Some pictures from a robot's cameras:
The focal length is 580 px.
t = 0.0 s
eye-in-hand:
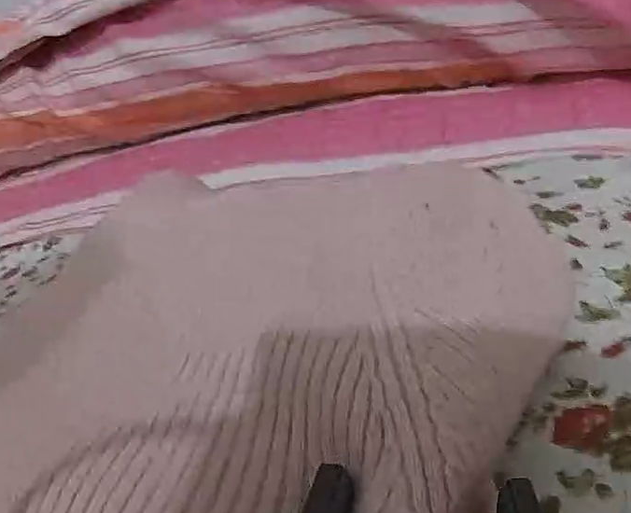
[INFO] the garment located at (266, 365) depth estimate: 15.7 centimetres
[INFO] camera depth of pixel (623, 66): 31.2 centimetres
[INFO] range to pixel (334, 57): 37.8 centimetres
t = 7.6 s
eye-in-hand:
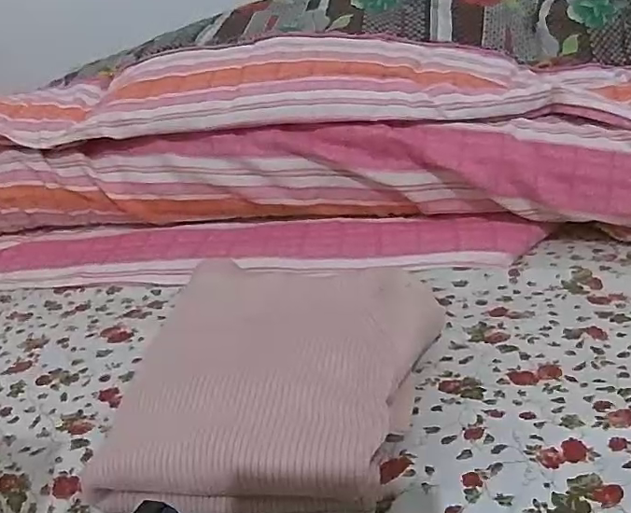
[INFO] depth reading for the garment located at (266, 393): 33.8 centimetres
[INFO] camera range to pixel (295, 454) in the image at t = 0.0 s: 12.6 centimetres
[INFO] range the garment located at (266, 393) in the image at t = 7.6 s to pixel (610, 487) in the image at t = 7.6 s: 21.1 centimetres
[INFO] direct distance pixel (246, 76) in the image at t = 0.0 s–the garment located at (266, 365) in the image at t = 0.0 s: 29.8 centimetres
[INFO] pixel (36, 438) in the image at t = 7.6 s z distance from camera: 39.1 centimetres
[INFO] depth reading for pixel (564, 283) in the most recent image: 52.0 centimetres
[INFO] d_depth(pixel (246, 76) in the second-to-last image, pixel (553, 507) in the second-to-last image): 28.6 centimetres
